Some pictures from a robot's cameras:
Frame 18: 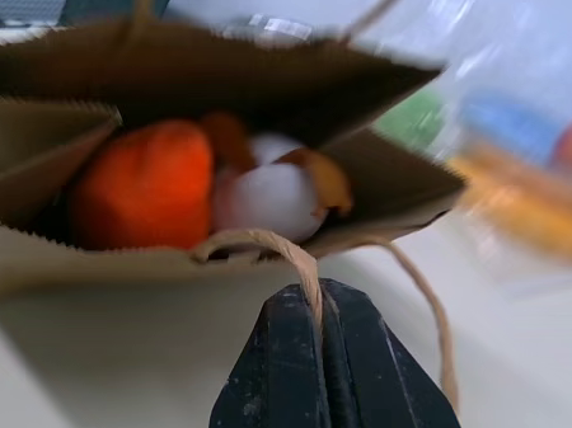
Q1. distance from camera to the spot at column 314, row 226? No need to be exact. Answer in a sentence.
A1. The depth of the spot at column 314, row 226 is 254 mm.

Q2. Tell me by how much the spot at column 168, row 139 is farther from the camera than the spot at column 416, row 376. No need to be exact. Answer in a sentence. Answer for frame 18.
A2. Subtracting the depth of the spot at column 416, row 376 from that of the spot at column 168, row 139 gives 144 mm.

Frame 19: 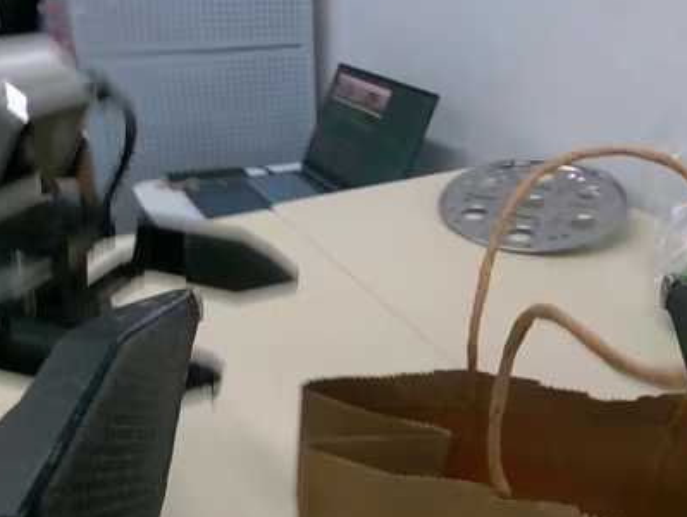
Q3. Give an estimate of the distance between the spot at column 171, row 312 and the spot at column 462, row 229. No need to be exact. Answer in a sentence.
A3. The spot at column 171, row 312 and the spot at column 462, row 229 are 657 mm apart.

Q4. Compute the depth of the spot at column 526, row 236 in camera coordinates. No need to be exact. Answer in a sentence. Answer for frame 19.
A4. From the lens, the spot at column 526, row 236 is about 711 mm away.

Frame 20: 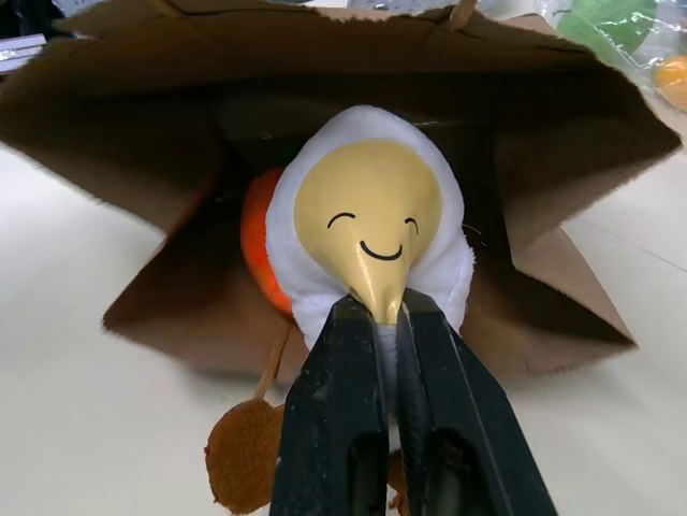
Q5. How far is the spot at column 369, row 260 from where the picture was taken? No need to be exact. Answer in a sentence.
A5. Measured from the camera, the spot at column 369, row 260 is 90 mm away.

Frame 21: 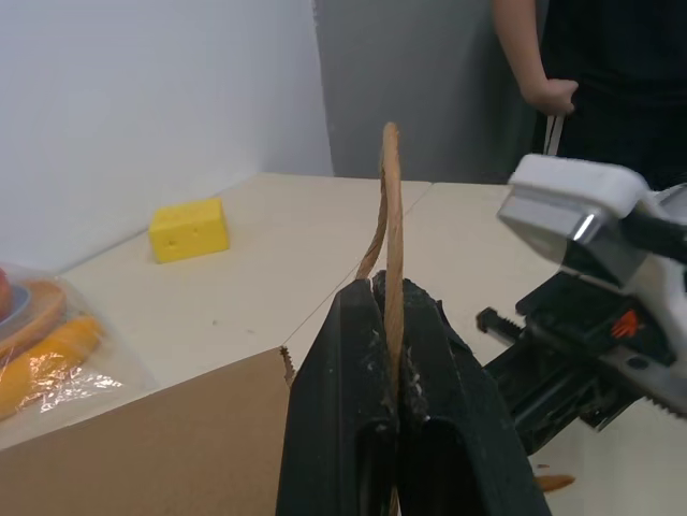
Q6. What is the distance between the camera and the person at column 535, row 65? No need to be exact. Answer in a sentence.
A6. The person at column 535, row 65 appears at a camera distance of 870 mm.

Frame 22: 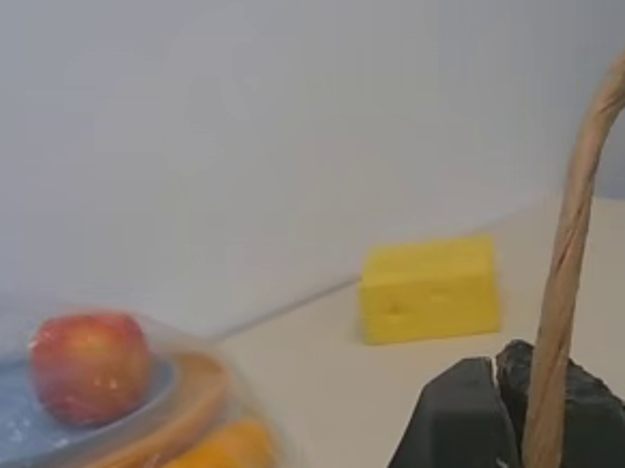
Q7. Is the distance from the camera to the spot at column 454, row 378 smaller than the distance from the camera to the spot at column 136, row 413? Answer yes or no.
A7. yes

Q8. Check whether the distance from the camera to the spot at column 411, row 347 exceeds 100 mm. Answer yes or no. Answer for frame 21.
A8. no

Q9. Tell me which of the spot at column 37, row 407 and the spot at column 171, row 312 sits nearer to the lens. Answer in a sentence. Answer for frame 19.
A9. Of the two, the spot at column 37, row 407 and the spot at column 171, row 312, the one nearest the camera is the spot at column 37, row 407.

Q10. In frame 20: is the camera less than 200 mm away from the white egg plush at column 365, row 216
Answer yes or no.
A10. yes

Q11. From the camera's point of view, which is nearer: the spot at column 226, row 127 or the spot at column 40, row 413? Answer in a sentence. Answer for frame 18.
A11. The spot at column 226, row 127 and the spot at column 40, row 413 differ in depth, and the closer of them is the spot at column 40, row 413.

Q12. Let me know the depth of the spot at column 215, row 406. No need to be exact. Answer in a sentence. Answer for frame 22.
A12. Relative to the camera, the spot at column 215, row 406 sits at a depth of 468 mm.

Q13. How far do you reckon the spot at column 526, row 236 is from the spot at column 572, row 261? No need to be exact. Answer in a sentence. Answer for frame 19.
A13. The segment joining the spot at column 526, row 236 and the spot at column 572, row 261 has a length of 57 mm.

